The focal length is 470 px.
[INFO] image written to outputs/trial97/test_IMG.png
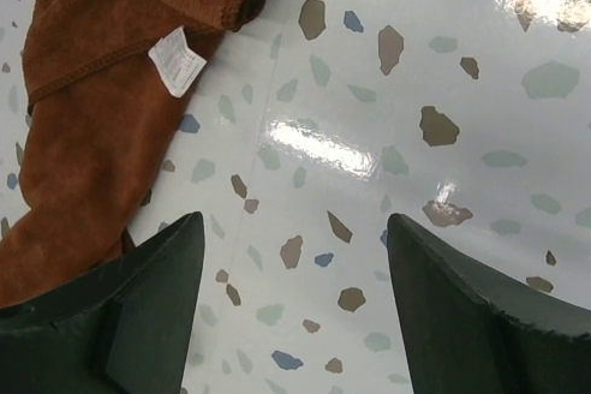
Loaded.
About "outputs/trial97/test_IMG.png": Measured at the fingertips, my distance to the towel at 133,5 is six inches.
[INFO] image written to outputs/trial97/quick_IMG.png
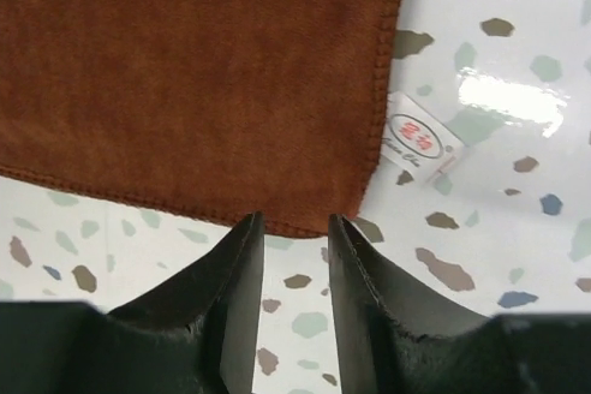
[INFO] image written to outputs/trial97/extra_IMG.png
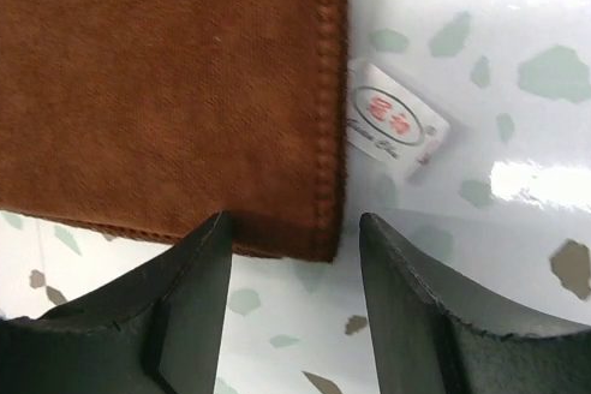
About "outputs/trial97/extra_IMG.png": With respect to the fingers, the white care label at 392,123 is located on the right.
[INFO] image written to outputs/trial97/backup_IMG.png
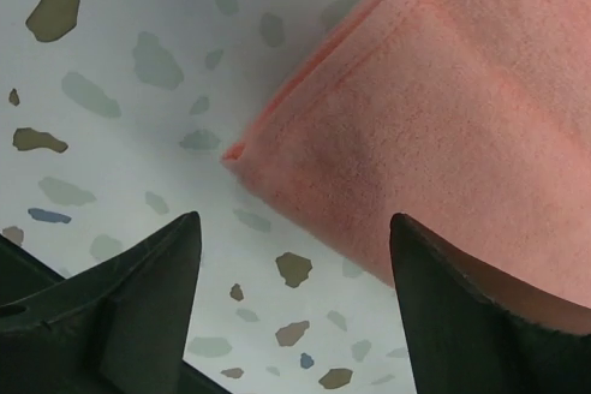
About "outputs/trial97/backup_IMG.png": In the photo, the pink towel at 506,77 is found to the right of the gripper.
